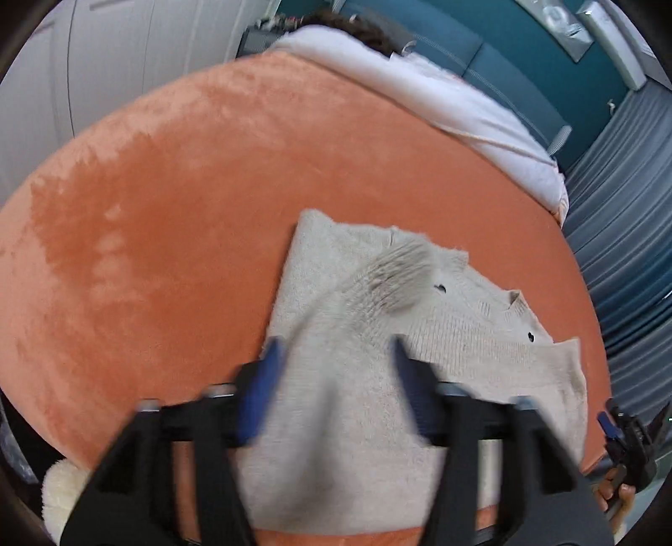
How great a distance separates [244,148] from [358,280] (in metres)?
0.23

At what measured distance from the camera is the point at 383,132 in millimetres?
514

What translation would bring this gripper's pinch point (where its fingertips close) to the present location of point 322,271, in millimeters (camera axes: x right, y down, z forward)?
(-10, -36, 94)

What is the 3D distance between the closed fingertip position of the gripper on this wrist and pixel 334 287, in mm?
89

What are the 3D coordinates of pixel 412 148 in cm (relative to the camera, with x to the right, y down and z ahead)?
(17.9, -28.6, 53.1)

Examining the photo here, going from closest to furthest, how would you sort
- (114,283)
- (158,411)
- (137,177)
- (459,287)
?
(158,411) < (114,283) < (137,177) < (459,287)

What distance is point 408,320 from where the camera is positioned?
23.7 centimetres

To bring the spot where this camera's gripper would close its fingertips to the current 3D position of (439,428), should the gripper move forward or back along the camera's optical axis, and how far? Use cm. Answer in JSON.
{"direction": "back", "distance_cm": 6.9}

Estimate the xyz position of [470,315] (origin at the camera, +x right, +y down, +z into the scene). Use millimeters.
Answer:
(164, 52, 280)

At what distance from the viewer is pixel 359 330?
7.83 inches

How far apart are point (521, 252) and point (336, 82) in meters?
0.71

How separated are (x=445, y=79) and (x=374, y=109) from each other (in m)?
0.67

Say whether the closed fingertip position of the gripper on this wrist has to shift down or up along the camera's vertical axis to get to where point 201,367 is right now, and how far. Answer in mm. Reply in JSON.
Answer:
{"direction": "down", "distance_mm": 33}

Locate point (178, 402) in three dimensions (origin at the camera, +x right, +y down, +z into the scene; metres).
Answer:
(-0.108, 0.090, 0.138)

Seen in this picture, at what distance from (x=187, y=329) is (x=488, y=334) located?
319 millimetres

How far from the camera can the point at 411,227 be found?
35.1 cm

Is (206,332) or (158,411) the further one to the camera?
(206,332)

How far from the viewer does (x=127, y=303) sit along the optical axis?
15.3cm

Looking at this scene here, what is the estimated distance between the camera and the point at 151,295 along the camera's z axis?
0.17 metres

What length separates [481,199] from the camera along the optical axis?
56.6 cm

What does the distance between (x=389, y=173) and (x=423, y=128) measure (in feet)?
1.48

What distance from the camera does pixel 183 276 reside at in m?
0.19

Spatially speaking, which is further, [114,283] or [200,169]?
[200,169]

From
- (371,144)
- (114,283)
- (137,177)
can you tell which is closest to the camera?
(114,283)

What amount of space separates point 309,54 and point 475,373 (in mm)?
964

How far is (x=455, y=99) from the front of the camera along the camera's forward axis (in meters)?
0.72
